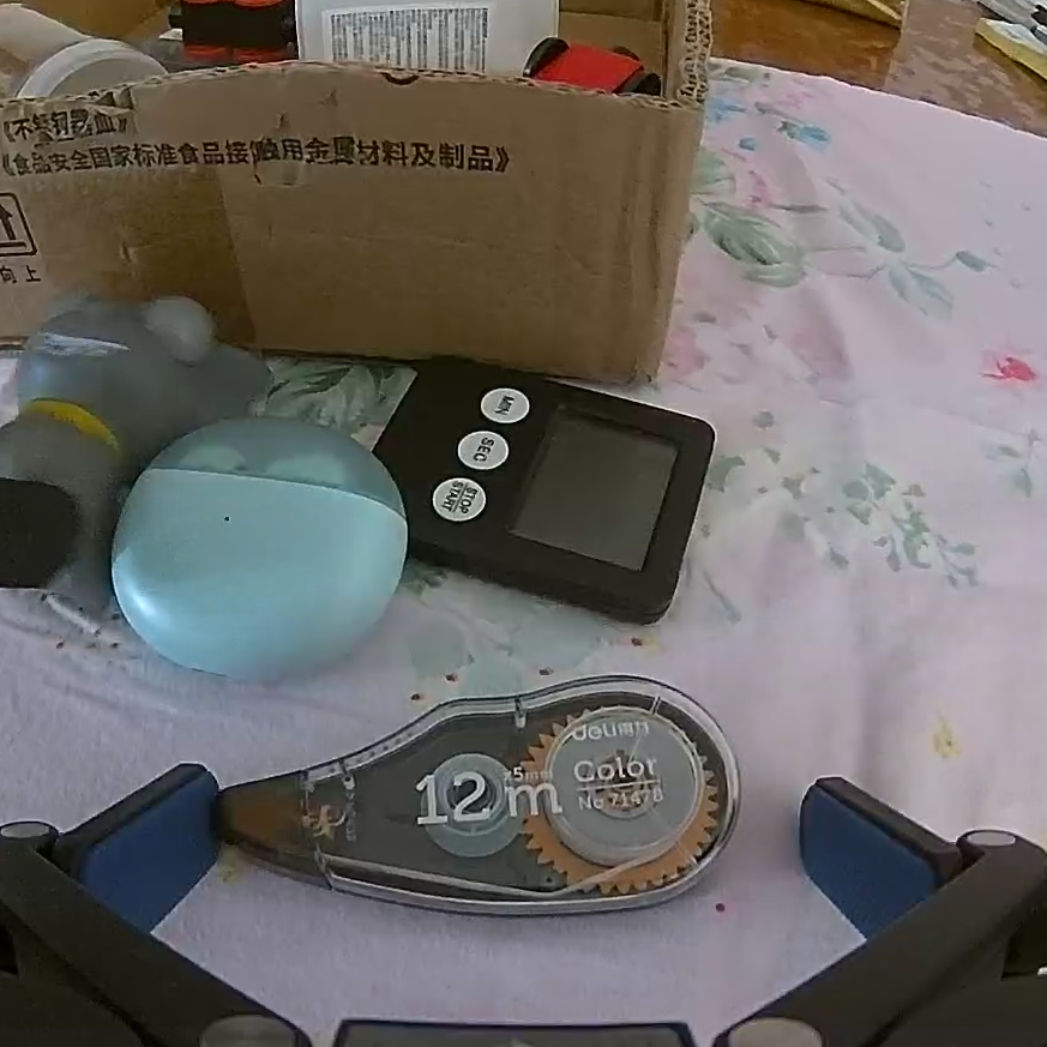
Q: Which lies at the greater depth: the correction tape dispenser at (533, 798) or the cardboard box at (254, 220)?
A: cardboard box
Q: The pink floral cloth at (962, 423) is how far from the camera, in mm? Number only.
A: 208
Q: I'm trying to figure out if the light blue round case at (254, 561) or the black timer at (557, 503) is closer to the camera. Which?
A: light blue round case
